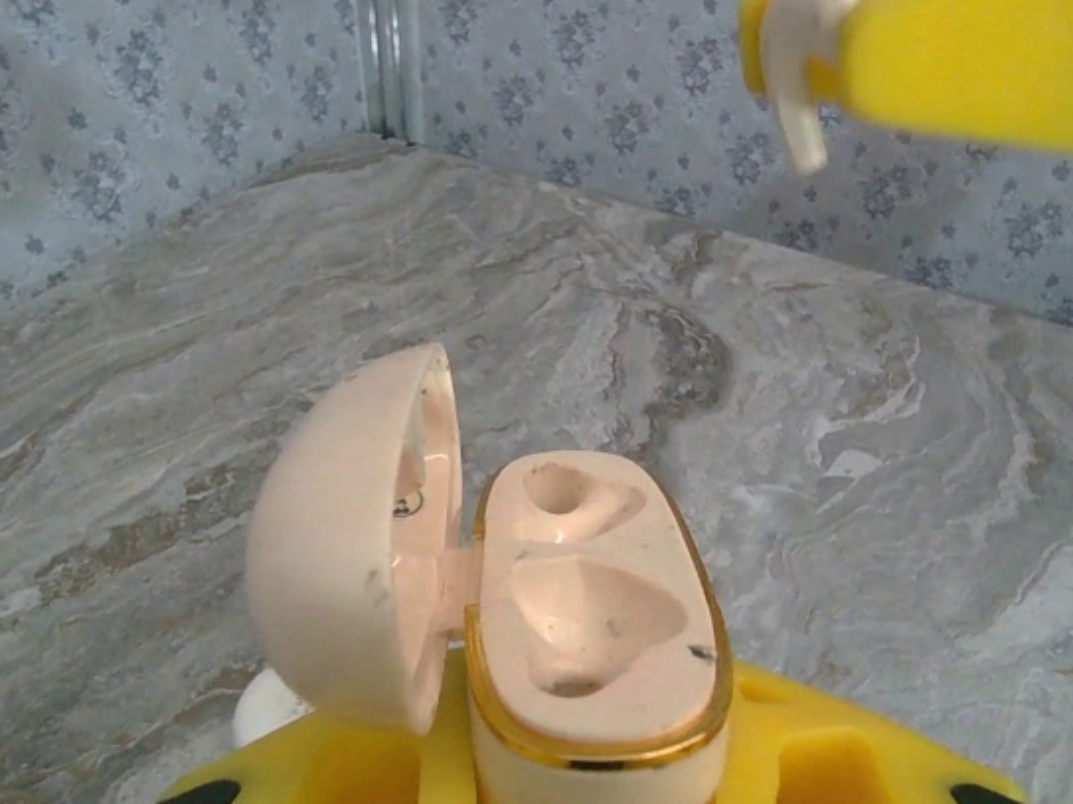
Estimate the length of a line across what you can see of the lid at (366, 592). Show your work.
Actual size: about 3.1 cm
Edges: (334, 386), (388, 724)
Size in the image = sqrt((388 - 334)^2 + (724 - 386)^2) = 342 px
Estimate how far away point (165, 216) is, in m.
0.574
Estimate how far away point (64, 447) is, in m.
0.389
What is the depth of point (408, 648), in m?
0.061
